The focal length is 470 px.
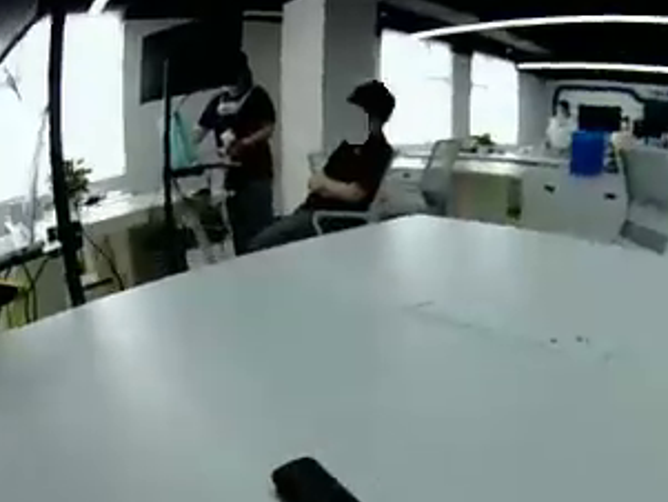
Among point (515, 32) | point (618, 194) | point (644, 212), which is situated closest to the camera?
point (644, 212)

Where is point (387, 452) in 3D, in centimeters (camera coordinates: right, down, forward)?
(3.6, 15.1, 32.9)

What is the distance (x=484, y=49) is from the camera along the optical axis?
198.18 inches

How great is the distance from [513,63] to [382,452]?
5.735m

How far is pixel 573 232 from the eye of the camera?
238.0 cm

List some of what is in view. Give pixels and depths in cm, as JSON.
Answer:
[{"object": "white table", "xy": [622, 407], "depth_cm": 33.7}]

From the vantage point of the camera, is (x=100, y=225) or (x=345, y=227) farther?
(x=345, y=227)

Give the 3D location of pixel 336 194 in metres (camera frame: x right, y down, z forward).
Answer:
(0.006, -0.273, 2.263)

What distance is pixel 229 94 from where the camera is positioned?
8.138ft

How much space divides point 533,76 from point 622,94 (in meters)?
1.096

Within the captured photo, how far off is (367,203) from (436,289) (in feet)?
5.097

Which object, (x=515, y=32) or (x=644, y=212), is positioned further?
(x=515, y=32)

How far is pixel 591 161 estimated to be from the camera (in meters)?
2.867

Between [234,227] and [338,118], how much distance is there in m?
1.691

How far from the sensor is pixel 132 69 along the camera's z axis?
366.4cm

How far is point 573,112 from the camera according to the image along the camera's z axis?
468.7 centimetres

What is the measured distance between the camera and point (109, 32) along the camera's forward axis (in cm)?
345.6

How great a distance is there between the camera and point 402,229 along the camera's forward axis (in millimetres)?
1112
